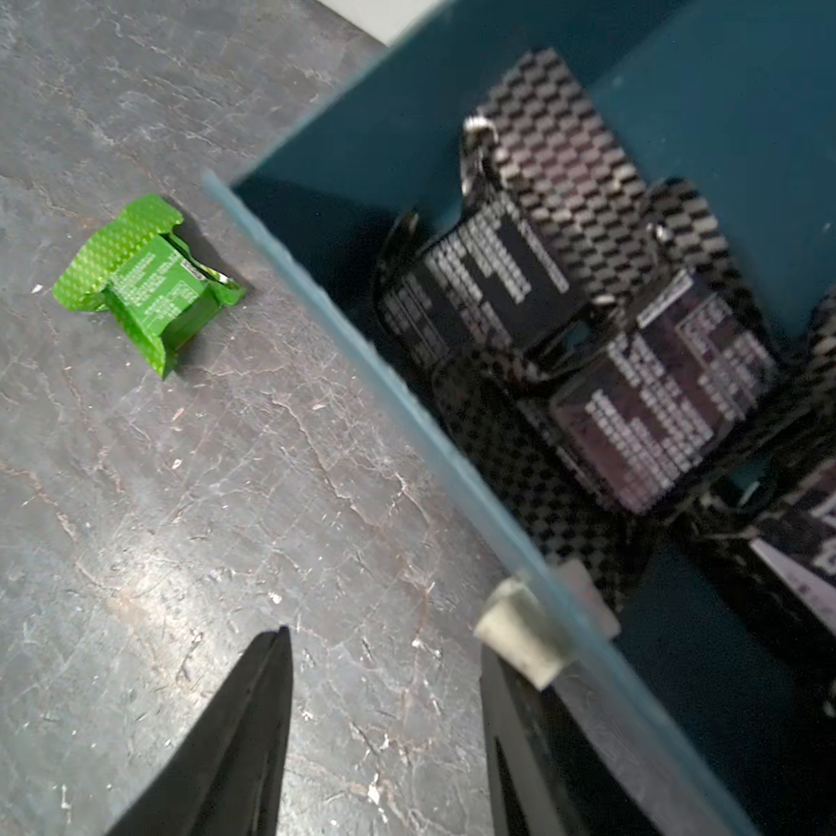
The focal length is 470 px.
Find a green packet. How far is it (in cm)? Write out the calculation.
Position in the image: (136, 271)
Edges: (94, 233), (197, 332)
Span in the image = √((197 − 94)² + (332 − 233)²) = 143 px
Actual span ≈ 7.3 cm
Depth = focal length × actual span / span in the image = 470 × 7.3 / 143 = 24.0 cm
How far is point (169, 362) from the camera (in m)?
0.212
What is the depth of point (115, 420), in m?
0.220
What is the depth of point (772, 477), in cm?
9.9
